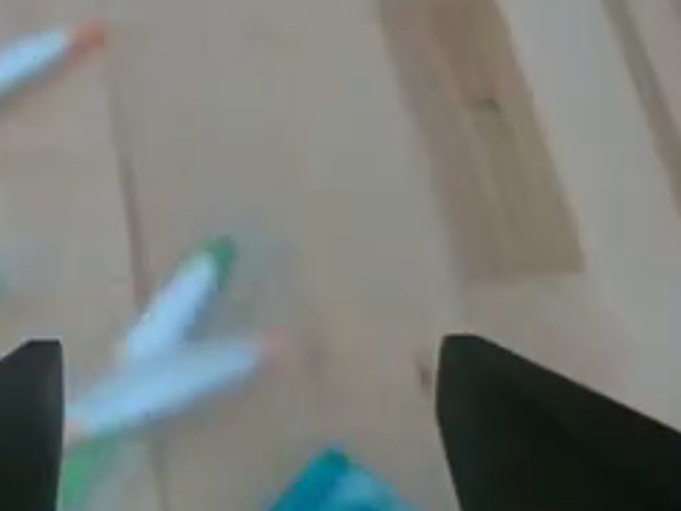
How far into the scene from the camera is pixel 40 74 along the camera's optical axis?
0.28 m

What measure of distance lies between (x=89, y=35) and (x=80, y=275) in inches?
3.25

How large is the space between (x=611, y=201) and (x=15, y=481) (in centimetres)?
24.1

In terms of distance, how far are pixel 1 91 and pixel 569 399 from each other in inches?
8.99

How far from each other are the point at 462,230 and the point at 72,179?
0.12 metres

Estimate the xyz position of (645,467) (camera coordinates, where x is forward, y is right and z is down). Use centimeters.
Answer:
(7.8, 2.3, 1.7)

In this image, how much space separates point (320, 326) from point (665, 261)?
104 millimetres

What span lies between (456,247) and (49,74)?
0.444 feet

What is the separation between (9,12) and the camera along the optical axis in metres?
0.28

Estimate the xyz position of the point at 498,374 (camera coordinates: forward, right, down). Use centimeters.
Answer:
(9.8, 1.5, 1.2)

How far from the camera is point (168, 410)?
0.25 m

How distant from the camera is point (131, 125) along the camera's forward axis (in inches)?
10.81

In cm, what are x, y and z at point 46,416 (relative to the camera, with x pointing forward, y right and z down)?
(9.0, -3.0, 1.6)

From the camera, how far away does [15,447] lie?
0.08 m

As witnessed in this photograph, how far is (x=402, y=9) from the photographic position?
1.007 ft

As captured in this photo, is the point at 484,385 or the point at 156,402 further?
the point at 156,402

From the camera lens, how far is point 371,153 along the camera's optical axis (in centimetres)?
28.5

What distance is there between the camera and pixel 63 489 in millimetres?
233

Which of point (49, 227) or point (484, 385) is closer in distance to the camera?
point (484, 385)

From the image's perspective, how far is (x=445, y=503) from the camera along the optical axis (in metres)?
0.25
